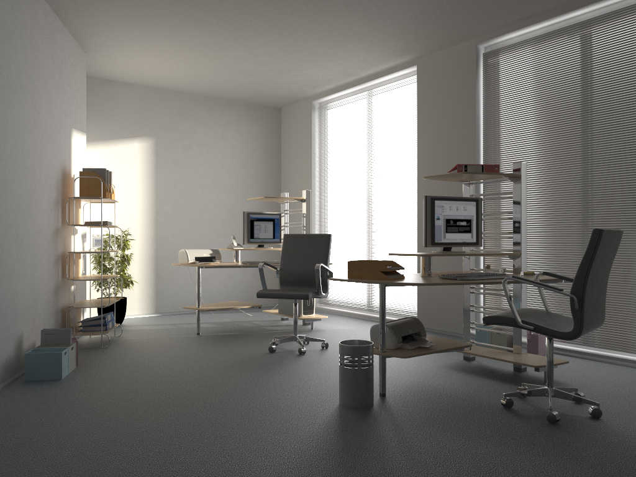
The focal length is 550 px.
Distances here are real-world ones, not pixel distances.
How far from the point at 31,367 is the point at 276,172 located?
5023 mm

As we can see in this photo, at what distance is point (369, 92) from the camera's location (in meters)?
6.89

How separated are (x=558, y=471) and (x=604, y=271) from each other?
4.15ft

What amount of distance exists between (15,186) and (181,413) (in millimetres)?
2128

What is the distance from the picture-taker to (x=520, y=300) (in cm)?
411

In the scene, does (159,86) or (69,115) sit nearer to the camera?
(69,115)

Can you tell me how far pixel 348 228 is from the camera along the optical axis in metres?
7.37

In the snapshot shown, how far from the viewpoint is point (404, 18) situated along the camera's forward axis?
4.98 meters

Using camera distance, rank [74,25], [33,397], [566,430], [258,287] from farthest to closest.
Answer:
[258,287], [74,25], [33,397], [566,430]

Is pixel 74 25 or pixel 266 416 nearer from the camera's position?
pixel 266 416

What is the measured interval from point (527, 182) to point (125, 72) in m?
4.72

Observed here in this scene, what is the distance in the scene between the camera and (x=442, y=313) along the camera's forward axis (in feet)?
19.1

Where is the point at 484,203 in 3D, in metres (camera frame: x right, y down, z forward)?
(1.66, -0.35, 5.47)

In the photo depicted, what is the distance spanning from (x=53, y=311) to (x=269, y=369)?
2.08 m

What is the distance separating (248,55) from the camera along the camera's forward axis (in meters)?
5.98

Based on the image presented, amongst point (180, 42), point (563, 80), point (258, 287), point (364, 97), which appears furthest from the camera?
point (258, 287)

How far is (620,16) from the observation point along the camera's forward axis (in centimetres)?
442

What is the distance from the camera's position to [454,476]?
2.30 m

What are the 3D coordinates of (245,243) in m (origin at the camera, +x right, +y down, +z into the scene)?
(-0.82, 0.05, 6.21)

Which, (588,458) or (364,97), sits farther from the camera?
(364,97)

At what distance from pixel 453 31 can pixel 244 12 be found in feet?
6.57

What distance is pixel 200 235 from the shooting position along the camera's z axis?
7.60 metres

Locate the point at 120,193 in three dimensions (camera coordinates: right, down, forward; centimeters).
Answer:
(-250, -57, 695)
